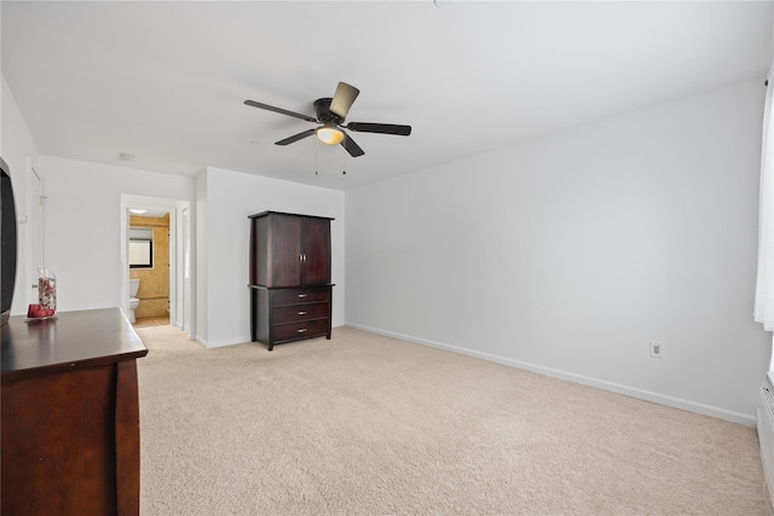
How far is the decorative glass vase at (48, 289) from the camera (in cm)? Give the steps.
Endpoints: (47, 268), (47, 309)
Real span ≈ 19.6 cm
Apparent span = 309 - 268 = 41 px
Focal length ≈ 350 px
Depth = focal length * real span / apparent span = 350 * 19.6 / 41 = 167.3 cm
